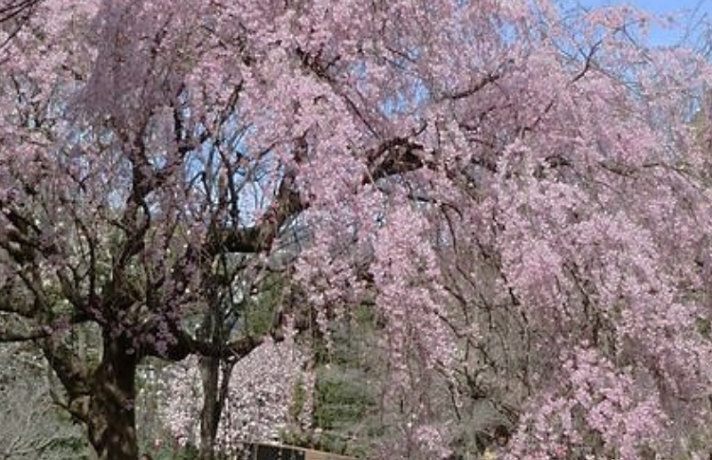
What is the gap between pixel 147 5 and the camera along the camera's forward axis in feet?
28.2

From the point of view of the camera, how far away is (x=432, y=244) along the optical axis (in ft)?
27.6

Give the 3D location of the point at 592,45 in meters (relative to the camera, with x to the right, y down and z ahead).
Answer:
(1.58, -1.24, 8.89)

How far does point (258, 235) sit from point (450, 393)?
1.70 meters

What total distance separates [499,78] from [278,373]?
9.85 ft

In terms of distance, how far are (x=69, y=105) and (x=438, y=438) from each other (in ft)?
10.9

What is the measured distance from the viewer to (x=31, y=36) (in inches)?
366

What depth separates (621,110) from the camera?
28.9 ft

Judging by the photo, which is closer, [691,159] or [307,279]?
[307,279]

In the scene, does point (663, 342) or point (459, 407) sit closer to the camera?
point (663, 342)

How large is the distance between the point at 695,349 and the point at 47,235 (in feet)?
14.3

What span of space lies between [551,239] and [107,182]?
125 inches

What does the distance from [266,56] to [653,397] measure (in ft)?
10.1

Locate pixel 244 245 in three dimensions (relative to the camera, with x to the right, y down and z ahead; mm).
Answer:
(-737, 99, 8853)

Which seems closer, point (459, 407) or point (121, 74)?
point (121, 74)

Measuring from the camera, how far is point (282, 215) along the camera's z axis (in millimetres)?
8307

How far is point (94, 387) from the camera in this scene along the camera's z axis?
10.0 m

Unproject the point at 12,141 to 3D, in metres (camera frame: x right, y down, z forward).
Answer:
(-2.24, -0.58, 8.78)

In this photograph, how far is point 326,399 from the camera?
89.4 ft

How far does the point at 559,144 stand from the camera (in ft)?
27.7

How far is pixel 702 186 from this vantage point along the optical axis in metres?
8.92
